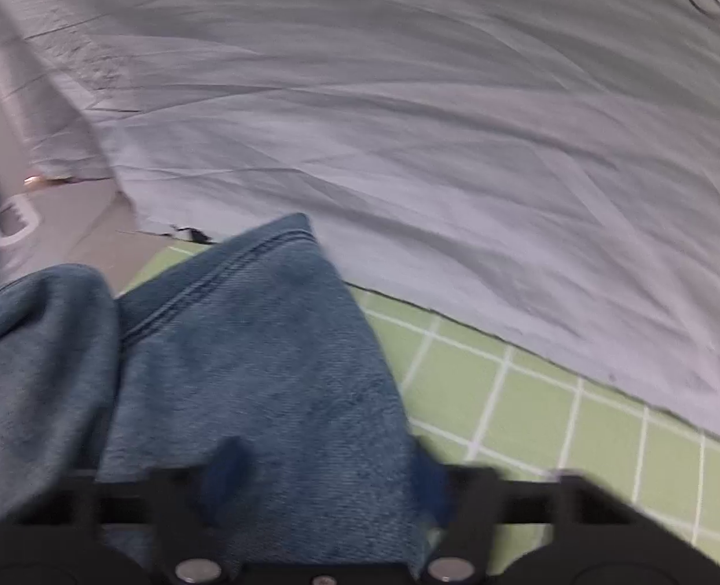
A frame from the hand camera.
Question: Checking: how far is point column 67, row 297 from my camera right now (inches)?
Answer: 6.4 inches

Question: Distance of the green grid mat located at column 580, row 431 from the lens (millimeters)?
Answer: 167 millimeters

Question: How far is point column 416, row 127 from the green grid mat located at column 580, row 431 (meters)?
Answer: 0.169 meters

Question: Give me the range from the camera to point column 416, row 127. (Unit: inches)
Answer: 8.5 inches

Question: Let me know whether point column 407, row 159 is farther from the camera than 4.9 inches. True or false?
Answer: true

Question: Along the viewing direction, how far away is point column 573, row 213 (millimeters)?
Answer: 193 millimeters

